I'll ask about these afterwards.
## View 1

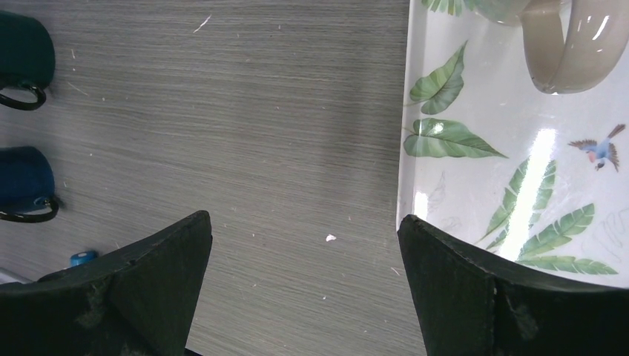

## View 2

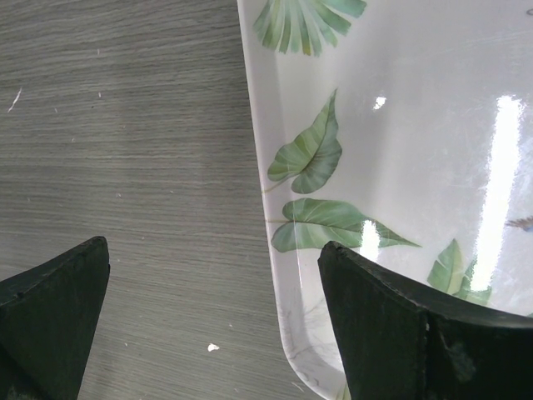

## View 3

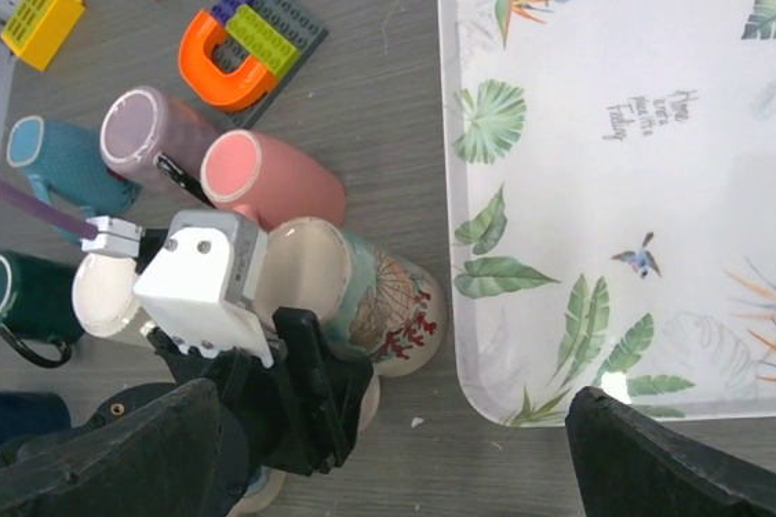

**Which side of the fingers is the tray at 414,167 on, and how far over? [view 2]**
Right: 3.9 inches

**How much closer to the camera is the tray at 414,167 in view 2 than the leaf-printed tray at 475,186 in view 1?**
2.8 inches

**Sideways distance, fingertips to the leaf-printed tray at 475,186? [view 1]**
Right: 5.1 inches

